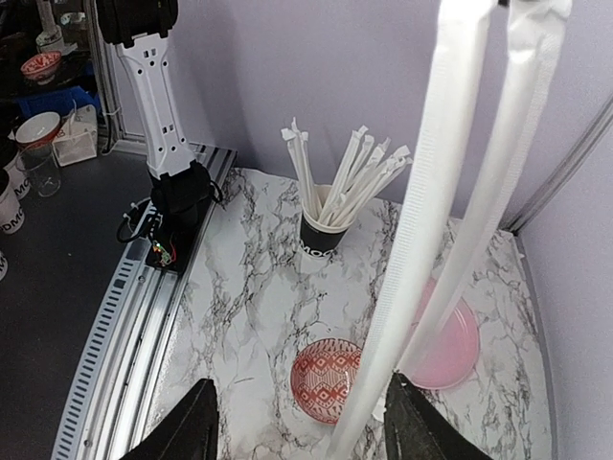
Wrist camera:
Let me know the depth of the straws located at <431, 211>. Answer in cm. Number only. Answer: 7.1
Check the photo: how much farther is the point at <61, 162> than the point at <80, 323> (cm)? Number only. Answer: 16.6
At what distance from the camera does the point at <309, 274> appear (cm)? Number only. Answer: 55.5
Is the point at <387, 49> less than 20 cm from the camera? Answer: No.
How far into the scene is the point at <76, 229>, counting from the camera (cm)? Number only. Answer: 52.2
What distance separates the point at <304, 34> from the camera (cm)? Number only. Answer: 49.6
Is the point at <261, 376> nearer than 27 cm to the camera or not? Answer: No.
